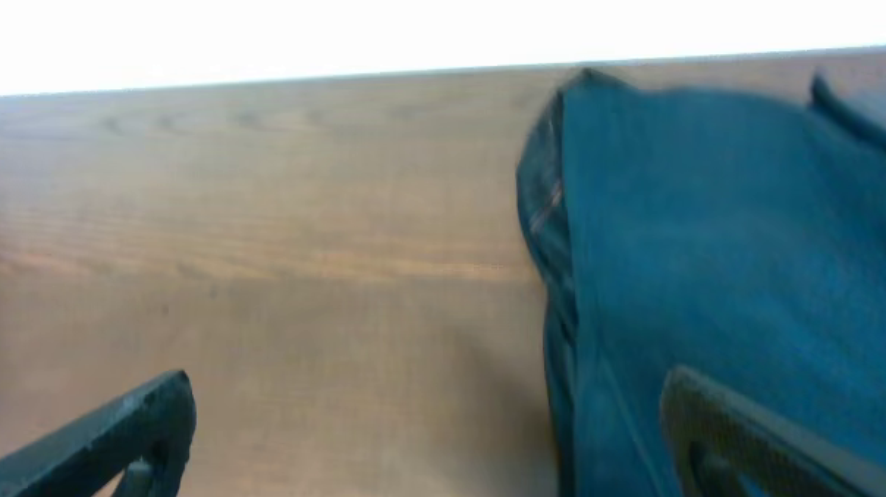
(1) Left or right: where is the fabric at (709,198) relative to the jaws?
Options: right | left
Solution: right
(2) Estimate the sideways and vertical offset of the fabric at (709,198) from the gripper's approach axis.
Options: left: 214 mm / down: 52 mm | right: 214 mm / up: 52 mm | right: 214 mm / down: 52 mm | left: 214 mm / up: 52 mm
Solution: right: 214 mm / down: 52 mm
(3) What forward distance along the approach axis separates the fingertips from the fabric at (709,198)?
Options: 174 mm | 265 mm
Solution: 265 mm
